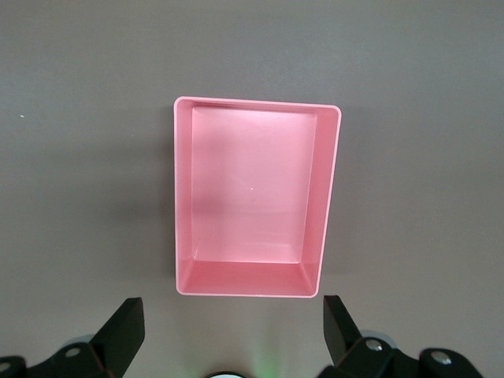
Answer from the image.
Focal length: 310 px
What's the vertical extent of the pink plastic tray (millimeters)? 85 millimetres
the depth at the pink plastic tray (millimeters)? 564 millimetres
